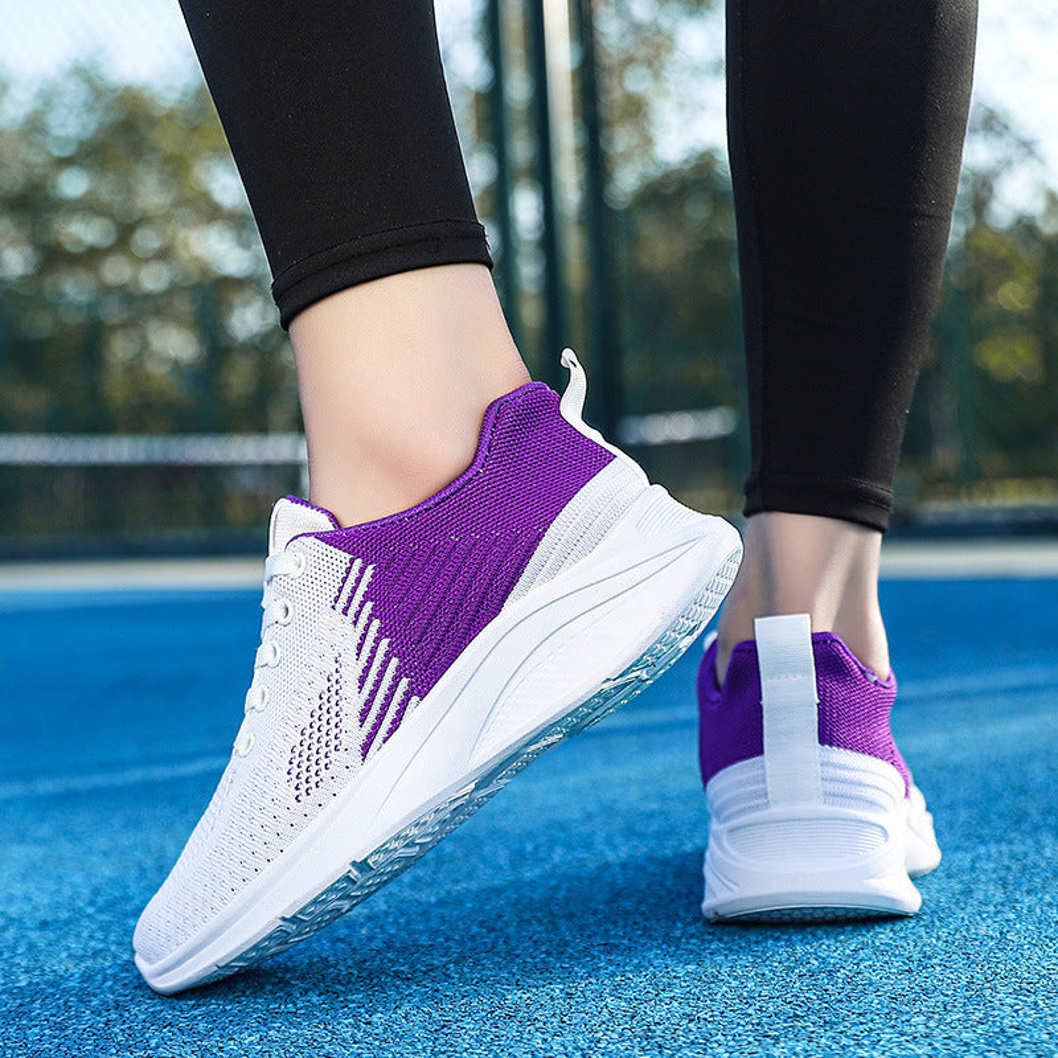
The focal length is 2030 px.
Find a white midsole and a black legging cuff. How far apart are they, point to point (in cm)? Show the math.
White midsole: at (486, 708), depth: about 70.4 cm
Black legging cuff: at (378, 261), depth: about 71.0 cm
Gap in the image plane: about 16.0 cm
Depth gap = 71.0 - 70.4 = 0.6 cm
Total distance = sqrt(gap in the image plane^2 + depth gap^2) = sqrt(16.0^2 + 0.6^2) = 16.0 cm
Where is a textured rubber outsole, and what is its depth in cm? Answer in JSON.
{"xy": [475, 788], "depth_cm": 70.1}
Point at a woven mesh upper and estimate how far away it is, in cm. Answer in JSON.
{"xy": [385, 638], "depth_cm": 71.6}
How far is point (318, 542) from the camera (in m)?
0.720
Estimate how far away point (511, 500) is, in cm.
73.4
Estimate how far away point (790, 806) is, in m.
0.759
